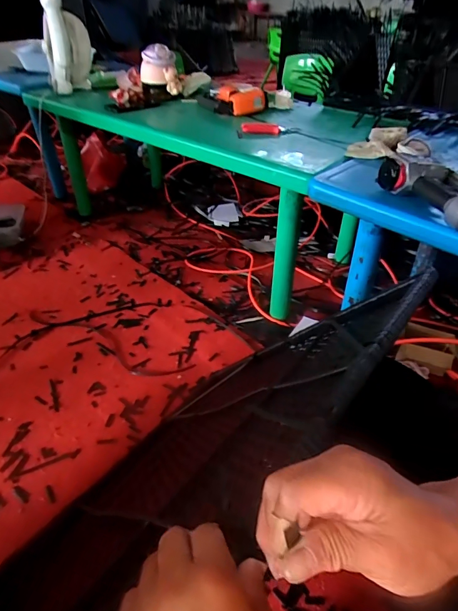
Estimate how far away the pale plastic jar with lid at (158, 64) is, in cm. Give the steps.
Endpoints: (157, 43), (157, 85)
True span ≈ 13.6 cm
Span in the image = 85 - 43 = 42 px
Focal length ≈ 390 px
Depth = focal length · true span / span in the image = 390 · 13.6 / 42 = 126.3 cm
